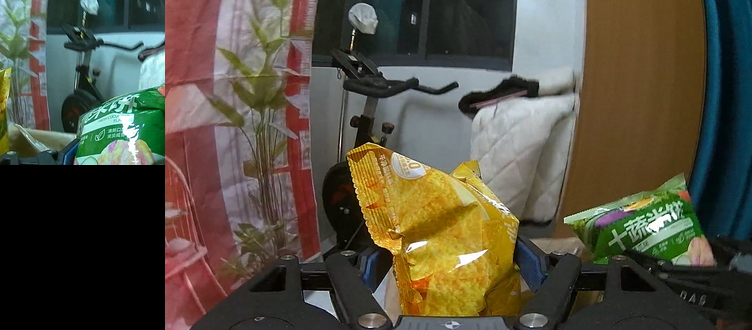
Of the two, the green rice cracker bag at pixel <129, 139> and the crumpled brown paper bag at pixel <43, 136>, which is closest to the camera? green rice cracker bag
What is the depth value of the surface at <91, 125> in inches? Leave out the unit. 4.2
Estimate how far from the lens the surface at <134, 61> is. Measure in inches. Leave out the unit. 48.6
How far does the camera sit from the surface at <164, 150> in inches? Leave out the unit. 3.1
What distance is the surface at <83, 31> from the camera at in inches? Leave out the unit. 50.8
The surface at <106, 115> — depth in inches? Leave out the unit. 4.1
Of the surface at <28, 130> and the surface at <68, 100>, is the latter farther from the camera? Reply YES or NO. YES
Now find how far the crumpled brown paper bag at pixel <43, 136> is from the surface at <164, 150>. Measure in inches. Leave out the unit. 10.2
